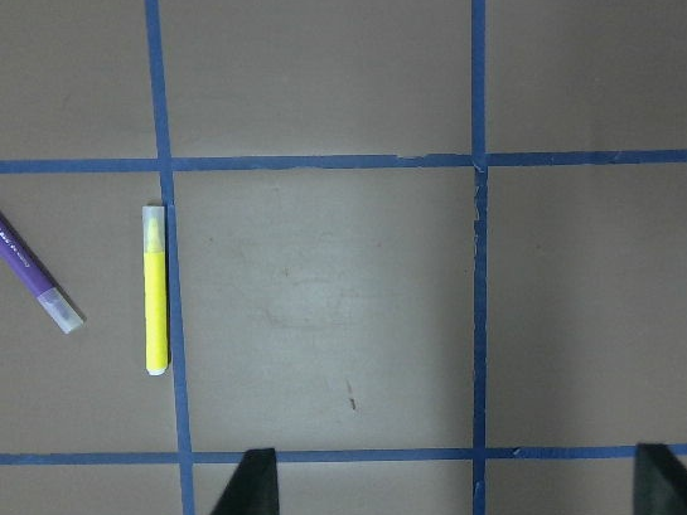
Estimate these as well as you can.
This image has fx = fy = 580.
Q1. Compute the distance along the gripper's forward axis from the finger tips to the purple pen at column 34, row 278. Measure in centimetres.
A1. 29 cm.

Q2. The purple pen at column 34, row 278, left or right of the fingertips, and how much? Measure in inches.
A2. Left: 12 in.

